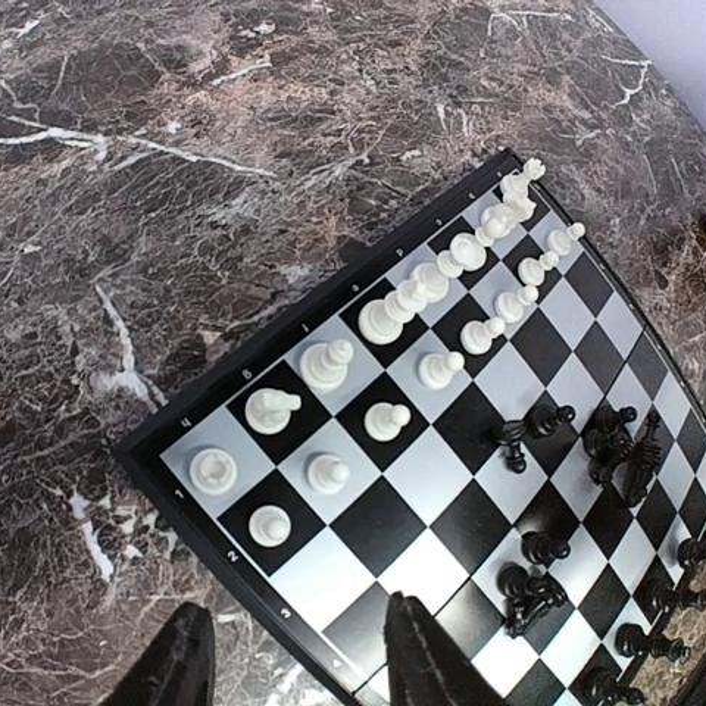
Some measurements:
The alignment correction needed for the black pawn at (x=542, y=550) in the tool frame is 113 mm to the right and 76 mm down.
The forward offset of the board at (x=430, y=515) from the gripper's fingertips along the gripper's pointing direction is 96 mm.
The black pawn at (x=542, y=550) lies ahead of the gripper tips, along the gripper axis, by 85 mm.
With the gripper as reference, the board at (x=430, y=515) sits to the right.
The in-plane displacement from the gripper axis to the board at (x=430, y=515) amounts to 58 mm to the right and 58 mm down.
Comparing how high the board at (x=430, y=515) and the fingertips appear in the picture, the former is higher.
